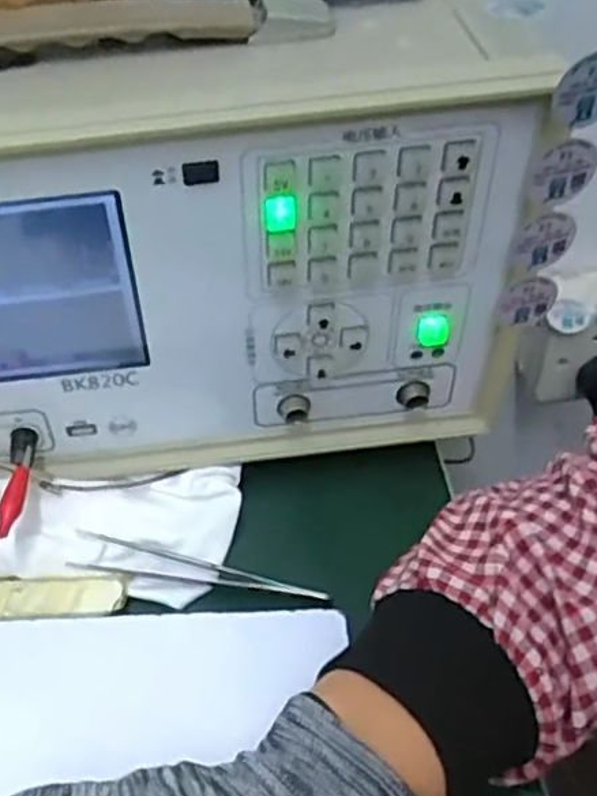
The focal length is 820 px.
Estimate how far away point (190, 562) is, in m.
0.383
